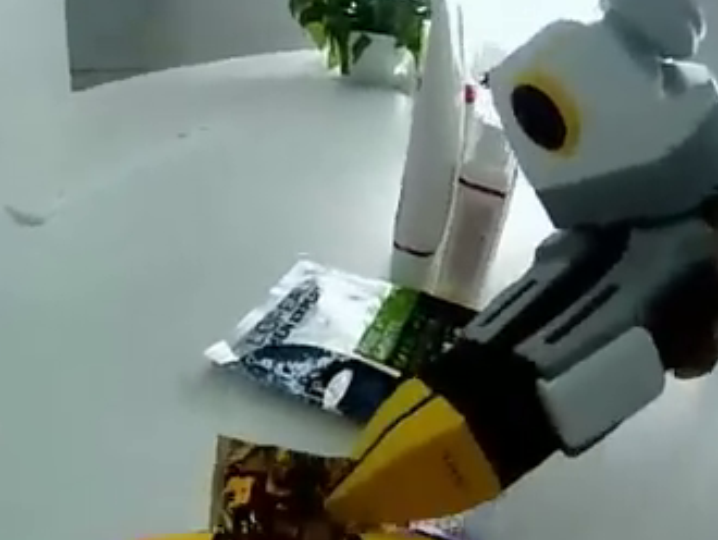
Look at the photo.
Between the crinkled gold foil sachet near [286, 532] and the spot at pixel [360, 480], the distance is 2.9 cm.
Measured in 3D, the distance from the potted plant near [362, 3] to the spot at pixel [229, 499] is 102.8 cm.
Relative to the camera, the crinkled gold foil sachet near [286, 532] sits at a depth of 11.6 cm.
The z-distance from the camera to the potted plant near [362, 3] is 90.3 cm.
